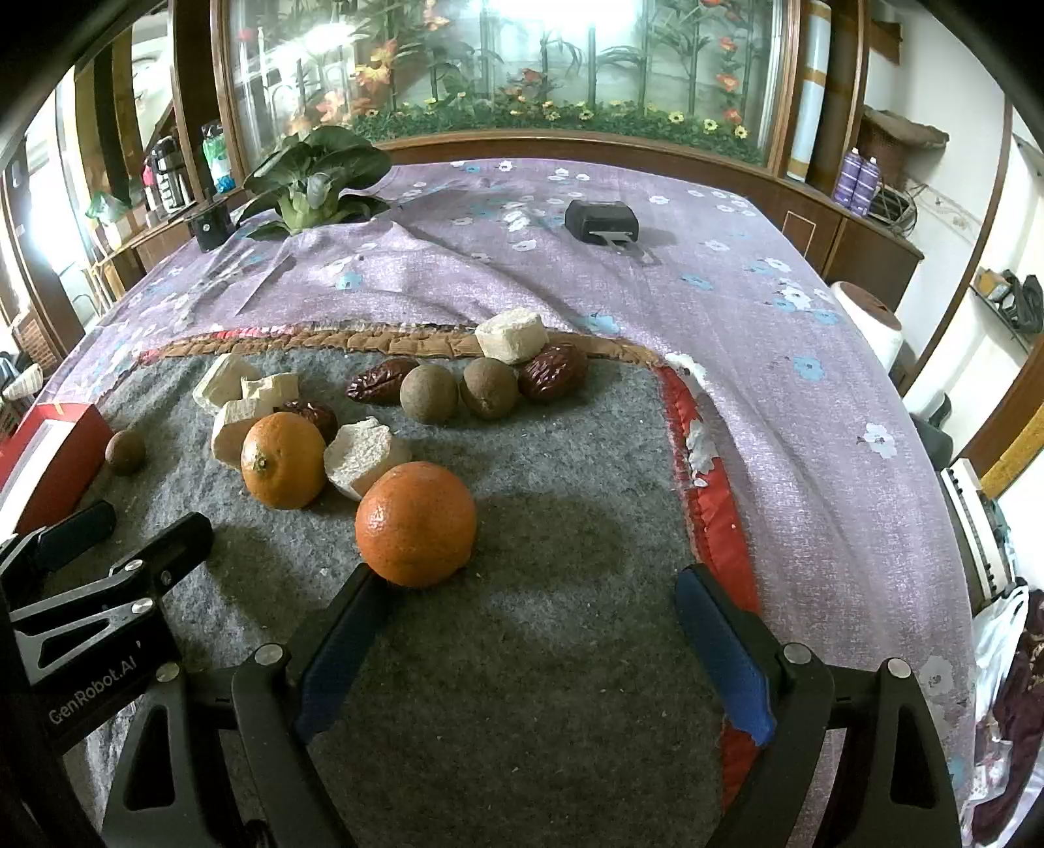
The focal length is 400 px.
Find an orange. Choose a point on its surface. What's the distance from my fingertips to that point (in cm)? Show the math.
Where the fingertips would meet: at (529, 574), depth ~ 12.9 cm
Orange: at (415, 519), depth ~ 9.7 cm
Forward = object depth - fingertip depth = 9.7 - 12.9 = -3.2 cm
Right of the fingertips ~ -2.9 cm
Down from the fingertips ~ -2.3 cm
Straight-line distance = sqrt(forward**2 + right**2 + down**2) = sqrt((-3.2)**2 + (-2.9)**2 + (-2.3)**2) = 4.9 cm
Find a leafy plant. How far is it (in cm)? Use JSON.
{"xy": [302, 181], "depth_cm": 26.1}
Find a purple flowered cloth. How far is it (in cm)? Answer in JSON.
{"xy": [853, 548], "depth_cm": 11.9}
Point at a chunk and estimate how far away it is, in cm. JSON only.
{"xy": [513, 336], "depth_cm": 14.7}
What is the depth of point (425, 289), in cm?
22.0
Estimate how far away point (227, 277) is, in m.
0.273
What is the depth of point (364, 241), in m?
0.280
